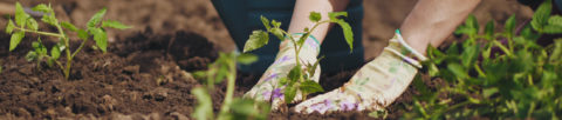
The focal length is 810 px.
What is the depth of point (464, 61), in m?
0.93
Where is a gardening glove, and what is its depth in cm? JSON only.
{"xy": [371, 82], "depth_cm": 120.5}
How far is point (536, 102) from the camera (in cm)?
92.3
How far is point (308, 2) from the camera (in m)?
1.32
